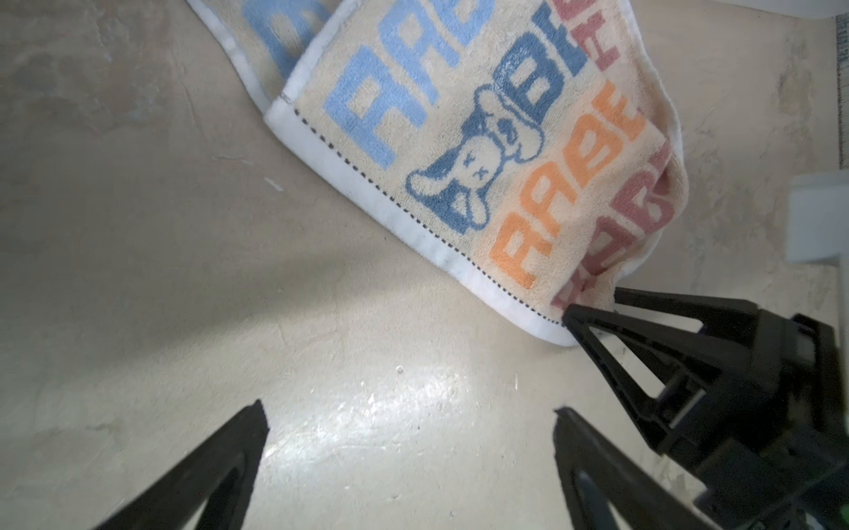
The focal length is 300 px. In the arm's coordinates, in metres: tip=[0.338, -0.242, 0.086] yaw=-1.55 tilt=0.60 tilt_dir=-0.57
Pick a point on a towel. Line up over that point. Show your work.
Towel: pixel (487, 118)
Going straight down, the gripper lands at: (361, 361)
Gap right in the picture: about 0.076 m
Gap up in the picture: about 0.131 m
Picture right, in the arm's axes = (cos(yaw), sin(yaw)) = (cos(-1.55), sin(-1.55)) = (0.021, -1.000)
Picture up, in the arm's axes = (-sin(yaw), cos(yaw)) = (1.000, 0.021)
Move = gap right * picture right + gap up * picture up = 0.076 * (0.021, -1.000) + 0.131 * (1.000, 0.021) = (0.133, -0.073) m
Goal = tip + move = (0.338, -0.242) + (0.133, -0.073) = (0.471, -0.315) m
Length of the move = sqrt(0.133^2 + (-0.073)^2) = 0.152 m
Lined up already (within 0.02 m)? 0.152 >= 0.02, so no
